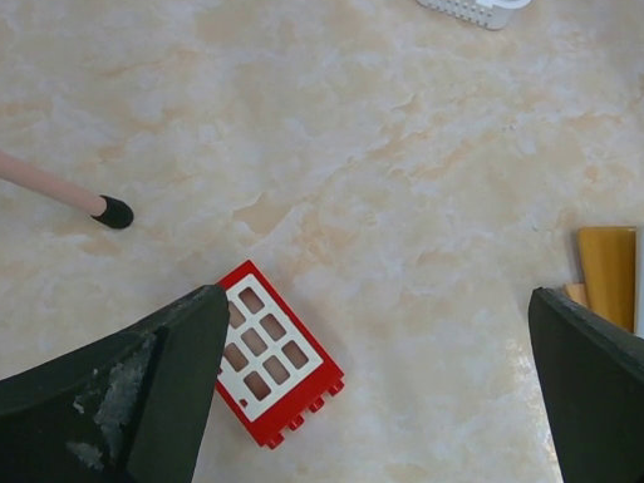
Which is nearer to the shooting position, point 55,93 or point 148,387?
point 148,387

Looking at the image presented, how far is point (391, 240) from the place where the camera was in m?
0.393

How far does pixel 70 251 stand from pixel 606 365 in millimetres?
370

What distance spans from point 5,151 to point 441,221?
1.061ft

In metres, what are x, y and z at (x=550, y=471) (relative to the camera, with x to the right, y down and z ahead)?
(0.148, 0.149, 0.340)

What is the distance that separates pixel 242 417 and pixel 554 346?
0.234 meters

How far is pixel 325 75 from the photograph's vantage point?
17.39 inches

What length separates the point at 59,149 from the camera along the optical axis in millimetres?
416

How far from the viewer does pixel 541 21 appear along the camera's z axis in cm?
46.6

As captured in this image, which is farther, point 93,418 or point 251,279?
point 251,279

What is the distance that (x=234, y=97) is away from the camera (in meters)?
0.433

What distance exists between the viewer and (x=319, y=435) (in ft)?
1.143

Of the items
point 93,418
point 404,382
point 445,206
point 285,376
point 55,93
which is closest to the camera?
point 93,418

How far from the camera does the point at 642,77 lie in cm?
44.7

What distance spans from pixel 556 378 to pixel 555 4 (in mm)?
459

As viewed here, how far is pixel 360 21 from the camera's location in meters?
0.462

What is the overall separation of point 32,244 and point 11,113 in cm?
10.9

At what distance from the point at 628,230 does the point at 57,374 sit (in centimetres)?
40.2

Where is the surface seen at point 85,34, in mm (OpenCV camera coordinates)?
(-189, -167, 452)

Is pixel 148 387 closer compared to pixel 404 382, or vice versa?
pixel 148 387

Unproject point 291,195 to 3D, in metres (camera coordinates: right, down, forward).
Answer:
(-0.021, -0.034, 0.405)

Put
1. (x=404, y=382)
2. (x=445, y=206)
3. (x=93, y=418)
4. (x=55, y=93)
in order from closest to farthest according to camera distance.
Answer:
(x=93, y=418) < (x=404, y=382) < (x=445, y=206) < (x=55, y=93)

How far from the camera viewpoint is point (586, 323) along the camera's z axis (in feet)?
0.352
